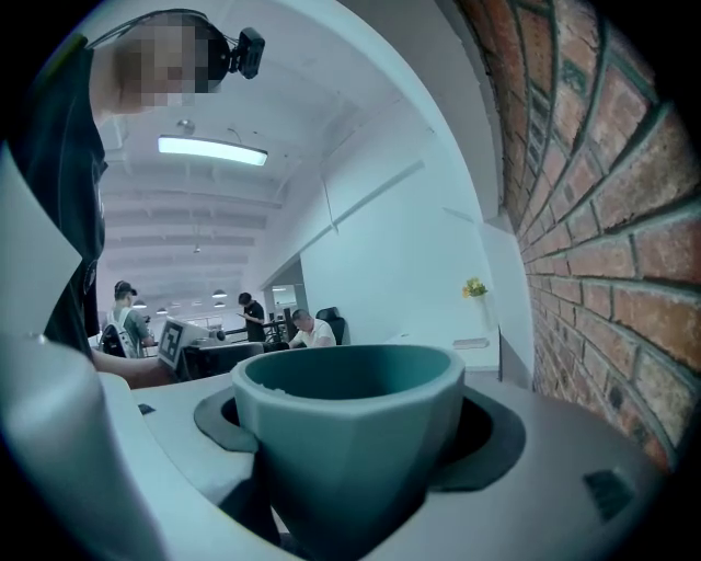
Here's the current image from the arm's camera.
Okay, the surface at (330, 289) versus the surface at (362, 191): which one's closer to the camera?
The surface at (362, 191)
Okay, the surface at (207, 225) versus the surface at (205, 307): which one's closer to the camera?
The surface at (207, 225)
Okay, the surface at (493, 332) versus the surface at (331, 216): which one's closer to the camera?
The surface at (493, 332)
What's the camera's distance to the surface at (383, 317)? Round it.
Roughly 1.5 m
